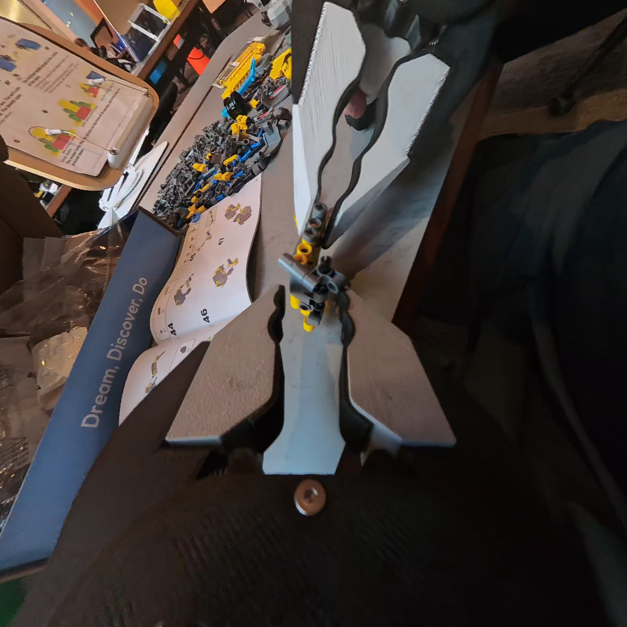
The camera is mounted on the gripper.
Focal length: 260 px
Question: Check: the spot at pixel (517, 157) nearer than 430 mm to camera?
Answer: yes

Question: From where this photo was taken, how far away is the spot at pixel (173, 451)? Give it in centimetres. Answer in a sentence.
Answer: The spot at pixel (173, 451) sits 6.1 cm from the camera.

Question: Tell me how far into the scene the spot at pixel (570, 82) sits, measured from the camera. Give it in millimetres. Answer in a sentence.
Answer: The z-distance from the camera to the spot at pixel (570, 82) is 793 mm.

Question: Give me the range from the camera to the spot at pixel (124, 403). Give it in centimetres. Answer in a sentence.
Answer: From the viewpoint of this photo, the spot at pixel (124, 403) is 22.2 cm away.

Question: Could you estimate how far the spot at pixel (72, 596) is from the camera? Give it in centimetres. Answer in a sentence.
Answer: The depth of the spot at pixel (72, 596) is 3.9 cm.

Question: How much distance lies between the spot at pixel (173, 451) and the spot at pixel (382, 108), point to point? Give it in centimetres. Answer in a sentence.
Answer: The distance from the spot at pixel (173, 451) to the spot at pixel (382, 108) is 16.7 cm.

